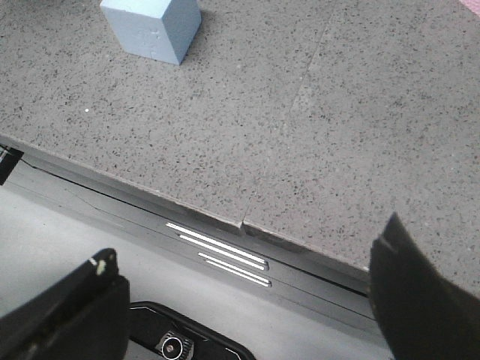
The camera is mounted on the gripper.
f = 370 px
1. You're trying to reach the blue block at x=154, y=29. Move left or right?
A) right
B) left
B
2. What is the depth gap between the gripper fingertips and the blue block at x=154, y=29, along the approach direction only?
A) 9 inches
B) 21 inches
C) 14 inches
D) 6 inches
A
3. In the wrist camera, up or down from the end effector centerline, how far is the blue block at x=154, y=29?
A) 3 inches down
B) 3 inches up
B
